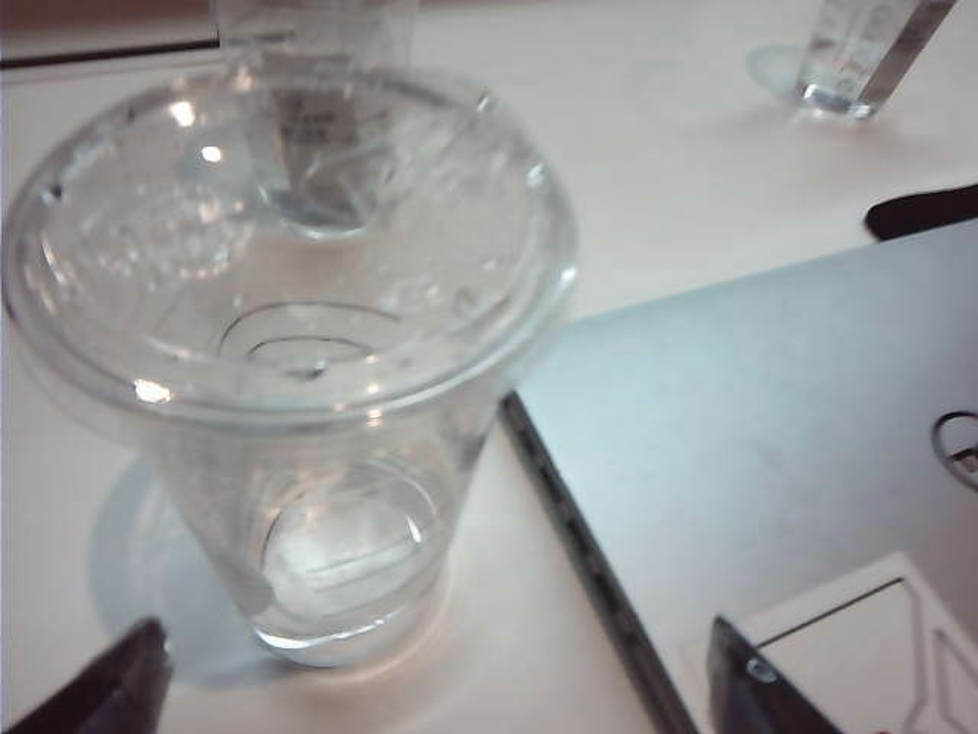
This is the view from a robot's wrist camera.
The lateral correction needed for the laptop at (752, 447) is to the right.
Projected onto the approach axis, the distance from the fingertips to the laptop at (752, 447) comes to 154 millimetres.
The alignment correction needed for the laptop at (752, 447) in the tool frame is 103 millimetres to the right and 75 millimetres down.
